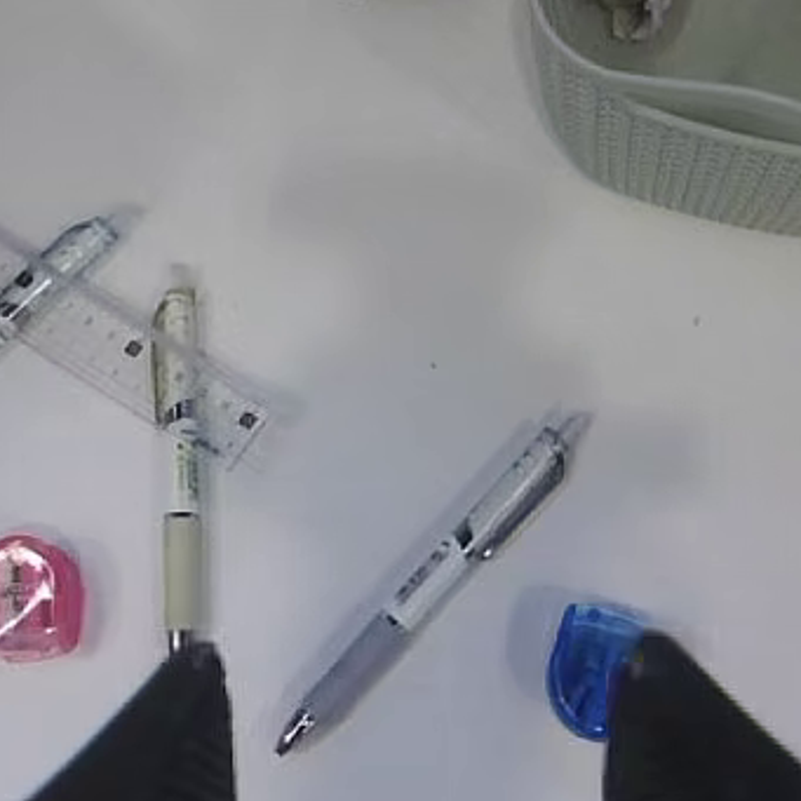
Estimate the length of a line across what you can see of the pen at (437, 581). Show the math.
True size ≈ 15.2 cm
Opposite edges: (280, 755), (587, 417)
Size in pixels = √((587 − 280)² + (755 − 417)²) = 457 px
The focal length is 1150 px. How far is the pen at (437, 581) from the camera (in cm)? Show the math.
Distance from the camera = focal length × true size / size in pixels = 1150 × 15.2 / 457 = 38.2 cm
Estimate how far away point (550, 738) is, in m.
0.371
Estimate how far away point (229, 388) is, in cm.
41.1
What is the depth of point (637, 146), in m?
0.370
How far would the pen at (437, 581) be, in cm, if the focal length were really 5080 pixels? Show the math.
Distance from the camera = focal length × true size / size in pixels = 5080 × 15.2 / 457 = 169.0 cm
